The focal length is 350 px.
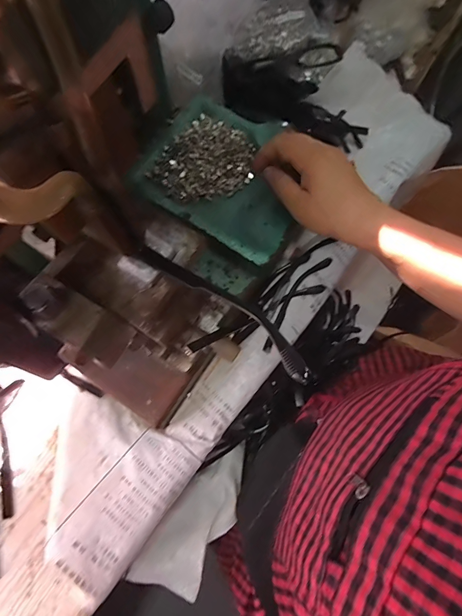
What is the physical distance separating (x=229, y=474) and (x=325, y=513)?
0.778 ft

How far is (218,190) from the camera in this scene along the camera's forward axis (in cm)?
42.2

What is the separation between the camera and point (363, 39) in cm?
64.0

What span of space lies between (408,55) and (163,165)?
26.66 inches

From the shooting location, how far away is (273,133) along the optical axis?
1.424ft

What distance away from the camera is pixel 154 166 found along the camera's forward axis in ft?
1.370

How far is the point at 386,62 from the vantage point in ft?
2.268

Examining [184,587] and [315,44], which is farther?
[315,44]

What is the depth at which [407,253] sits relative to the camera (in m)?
0.334

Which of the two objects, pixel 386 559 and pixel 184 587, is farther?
pixel 184 587

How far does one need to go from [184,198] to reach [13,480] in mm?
375

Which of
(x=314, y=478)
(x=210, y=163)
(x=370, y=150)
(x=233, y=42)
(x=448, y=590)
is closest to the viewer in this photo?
(x=448, y=590)

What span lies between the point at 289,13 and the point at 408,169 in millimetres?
317

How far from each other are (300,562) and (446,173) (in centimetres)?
73.6

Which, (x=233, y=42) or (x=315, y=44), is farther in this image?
(x=315, y=44)

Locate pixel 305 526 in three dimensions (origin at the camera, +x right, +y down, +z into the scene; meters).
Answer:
(0.060, 0.177, 0.281)

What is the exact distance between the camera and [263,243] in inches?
15.48

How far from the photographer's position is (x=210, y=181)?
419 millimetres

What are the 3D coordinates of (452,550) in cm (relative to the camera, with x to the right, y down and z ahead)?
(11.9, 13.1, 18.7)

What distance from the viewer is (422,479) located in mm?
222

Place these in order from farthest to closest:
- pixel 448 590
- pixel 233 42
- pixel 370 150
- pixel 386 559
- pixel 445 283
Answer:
pixel 370 150
pixel 233 42
pixel 445 283
pixel 386 559
pixel 448 590

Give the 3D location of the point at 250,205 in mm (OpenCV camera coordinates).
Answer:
(24, -125, 423)

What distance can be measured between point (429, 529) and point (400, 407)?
99 mm
